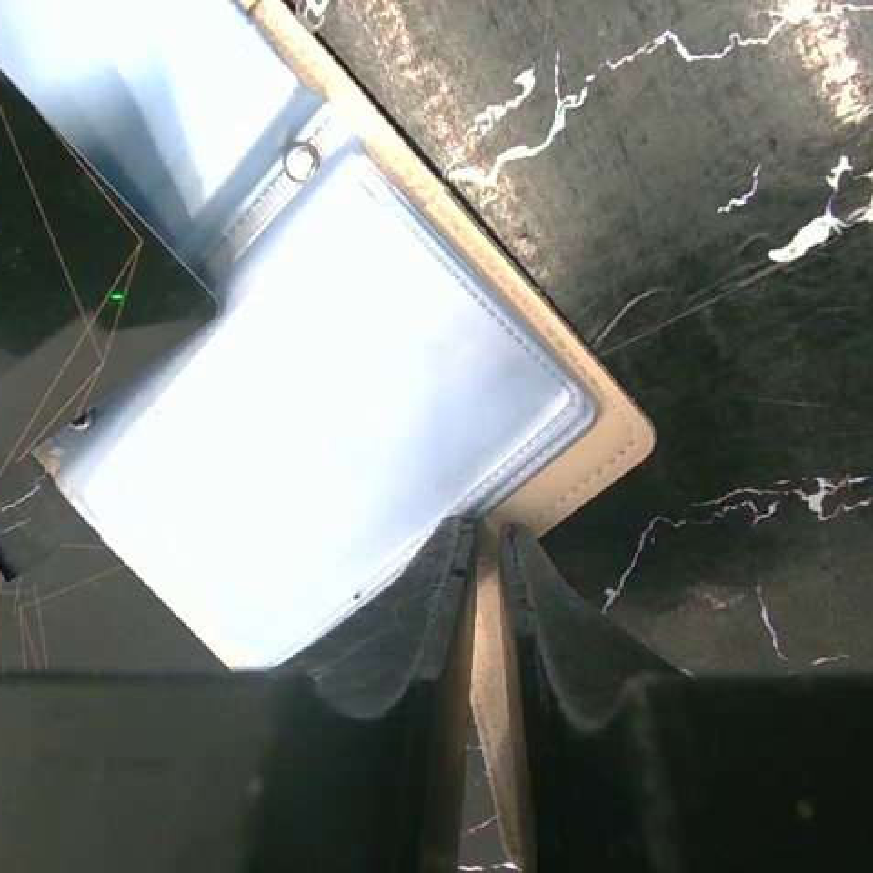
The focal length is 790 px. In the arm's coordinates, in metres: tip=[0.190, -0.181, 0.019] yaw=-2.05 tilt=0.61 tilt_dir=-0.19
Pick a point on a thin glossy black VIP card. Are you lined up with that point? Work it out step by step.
Thin glossy black VIP card: pixel (26, 295)
Where the gripper would land if it went straight down: (486, 532)
Offset right in the image ≈ -0.074 m
Offset up in the image ≈ 0.046 m
Image right, in the arm's axes = (cos(yaw), sin(yaw)) = (cos(-2.05), sin(-2.05)) = (-0.461, -0.887)
Image up, in the arm's axes = (-sin(yaw), cos(yaw)) = (0.887, -0.461)
Move = offset right · image right + offset up · image up = -0.074 · (-0.461, -0.887) + 0.046 · (0.887, -0.461) = (0.075, 0.044) m
New position = tip + move = (0.190, -0.181) + (0.075, 0.044) = (0.265, -0.137) m
Length of the move = √(0.075² + 0.044²) = 0.087 m
Lined up (within 0.02 m)? 0.087 ≥ 0.02, so no
